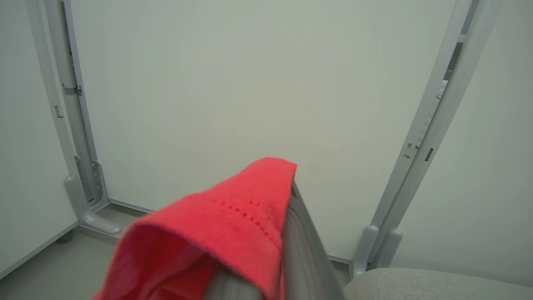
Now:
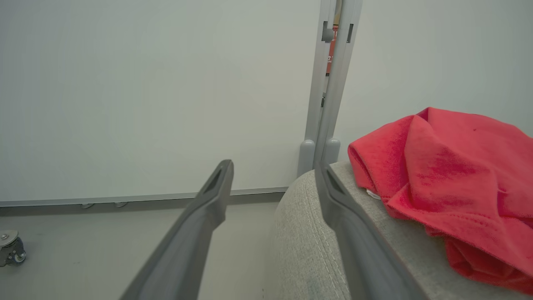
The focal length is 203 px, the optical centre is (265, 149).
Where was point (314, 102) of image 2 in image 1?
[386, 198]
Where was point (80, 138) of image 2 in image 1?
[202, 178]
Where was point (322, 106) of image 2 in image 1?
[392, 201]
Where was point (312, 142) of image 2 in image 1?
[376, 229]
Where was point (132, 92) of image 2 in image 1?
[249, 158]
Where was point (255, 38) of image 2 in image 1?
[348, 143]
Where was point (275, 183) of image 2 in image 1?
[333, 253]
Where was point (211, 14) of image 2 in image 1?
[320, 123]
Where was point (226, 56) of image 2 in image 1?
[322, 150]
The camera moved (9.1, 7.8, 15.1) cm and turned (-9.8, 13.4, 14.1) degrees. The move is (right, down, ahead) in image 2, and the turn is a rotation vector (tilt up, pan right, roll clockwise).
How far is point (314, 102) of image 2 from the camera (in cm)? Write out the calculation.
Match in image 1: (386, 198)
Lens distortion: small
Corrected for the turn = (386, 198) rotated by (9.8, -13.4, -14.1) degrees = (331, 138)
Parallax in y = 138 - 102 = 36 px
Pixels from centre = 138 - 149 = -11 px
Depth = (focal length * move down - pixels from centre * move ahead) / parallax = (203 * 7.8 - (-11) * 15.1) / 36 = (1583.4 - (-166.1)) / 36 = 1749.5 / 36 = 48.6 cm
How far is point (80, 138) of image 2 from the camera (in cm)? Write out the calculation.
Match in image 1: (202, 178)
Lens distortion: too large to triangulate
Depth ~ 44.7 cm
